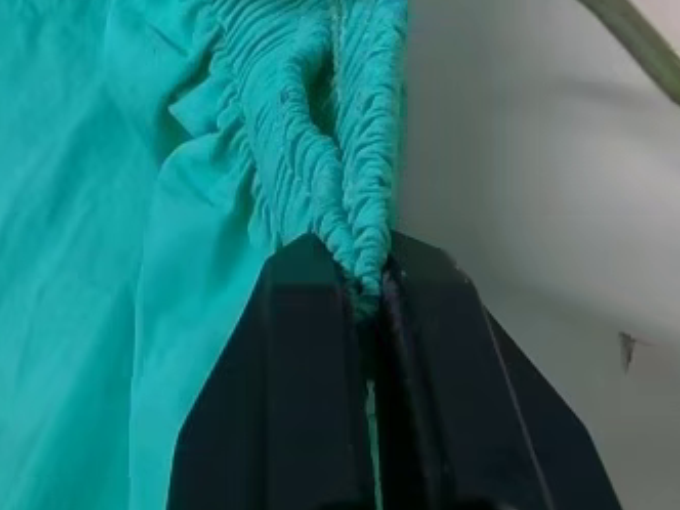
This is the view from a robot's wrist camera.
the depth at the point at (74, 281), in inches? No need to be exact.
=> Looks like 7 in.
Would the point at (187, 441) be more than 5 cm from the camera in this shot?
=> yes
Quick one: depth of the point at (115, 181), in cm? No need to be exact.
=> It's about 18 cm away.
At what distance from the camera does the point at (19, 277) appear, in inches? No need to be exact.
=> About 8 in.
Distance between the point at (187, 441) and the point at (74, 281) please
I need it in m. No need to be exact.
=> It comes to 0.14 m.
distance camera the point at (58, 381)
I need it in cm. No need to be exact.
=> It's 18 cm away.
